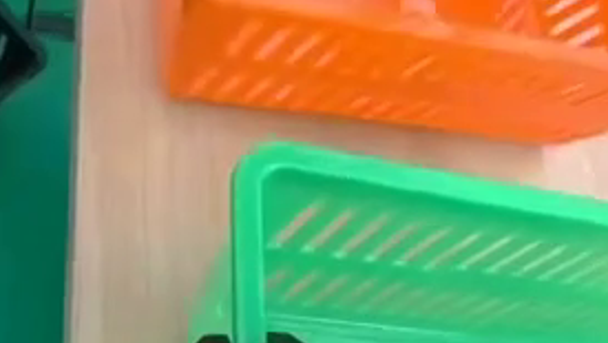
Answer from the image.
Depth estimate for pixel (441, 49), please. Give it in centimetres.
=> Roughly 15.7 centimetres from the viewpoint.
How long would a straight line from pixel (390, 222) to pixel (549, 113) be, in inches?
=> Looks like 3.3 inches.
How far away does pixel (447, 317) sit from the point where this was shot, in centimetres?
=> Maybe 17.5 centimetres.
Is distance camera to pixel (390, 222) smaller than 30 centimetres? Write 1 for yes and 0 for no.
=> 1
